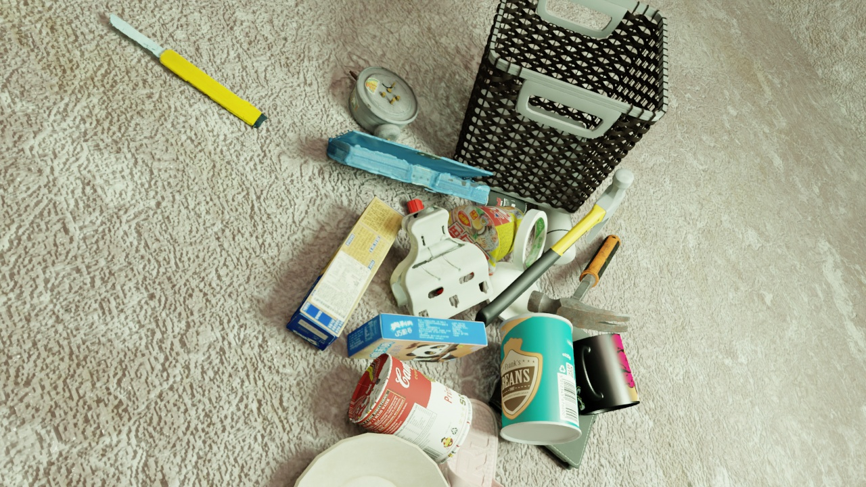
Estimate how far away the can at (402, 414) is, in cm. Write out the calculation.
Edges: (358, 382), (466, 436)
True size across the line of sight ≈ 14.1 cm
Size in pixels = √((466 − 358)² + (436 − 382)²) = 121 px
Focal length ≈ 620 px
Distance from the camera = focal length × true size / size in pixels = 620 × 14.1 / 121 = 72.2 cm
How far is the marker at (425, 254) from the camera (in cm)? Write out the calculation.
Edges: (417, 199), (416, 306)
True size across the line of sight ≈ 15.2 cm
Size in pixels = √((417 − 416)² + (306 − 199)²) = 107 px
Distance from the camera = focal length × true size / size in pixels = 620 × 15.2 / 107 = 88.1 cm
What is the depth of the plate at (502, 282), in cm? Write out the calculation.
Edges: (502, 262), (502, 321)
True size across the line of sight ≈ 8.8 cm
Size in pixels = 321 − 262 = 59 px
Distance from the camera = focal length × true size / size in pixels = 620 × 8.8 / 59 = 92.5 cm
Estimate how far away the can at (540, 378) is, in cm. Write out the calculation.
Edges: (539, 313), (540, 445)
True size across the line of sight ≈ 17.2 cm
Size in pixels = √((540 − 539)² + (445 − 313)²) = 132 px
Distance from the camera = focal length × true size / size in pixels = 620 × 17.2 / 132 = 80.8 cm
